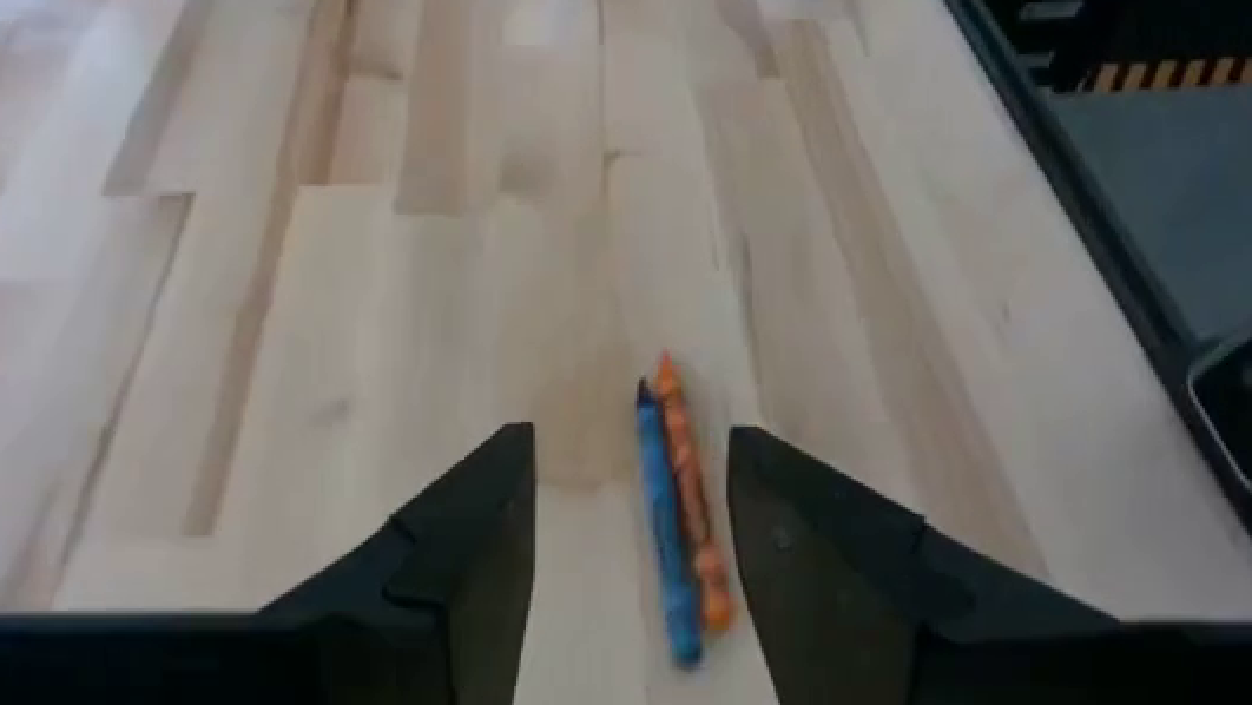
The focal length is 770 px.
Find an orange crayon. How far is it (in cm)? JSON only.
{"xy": [708, 564], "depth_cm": 22.2}
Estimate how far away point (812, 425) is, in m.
0.26
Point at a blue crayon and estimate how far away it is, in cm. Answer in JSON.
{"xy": [682, 614], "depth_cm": 21.5}
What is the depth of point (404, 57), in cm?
37.8
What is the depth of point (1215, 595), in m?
0.22
